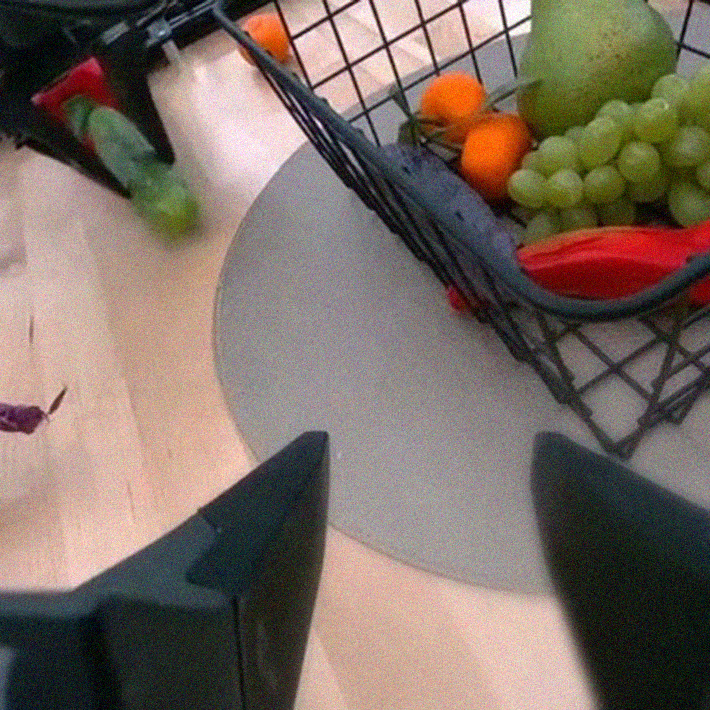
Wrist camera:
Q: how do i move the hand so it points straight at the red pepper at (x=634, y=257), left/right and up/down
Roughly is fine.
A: It needs 10cm to the right and 0cm up.
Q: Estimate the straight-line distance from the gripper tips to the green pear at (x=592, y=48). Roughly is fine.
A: Looks like 27cm.
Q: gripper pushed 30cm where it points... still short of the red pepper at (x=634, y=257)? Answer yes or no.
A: no
